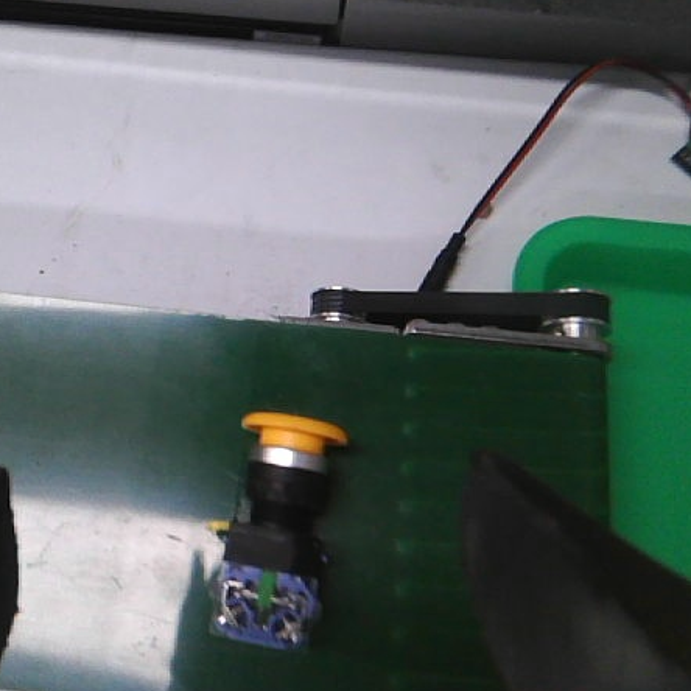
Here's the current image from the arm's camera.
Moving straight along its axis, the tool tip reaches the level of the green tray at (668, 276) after 24.8 cm.
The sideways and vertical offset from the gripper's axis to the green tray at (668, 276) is 19.9 cm to the right and 4.2 cm down.
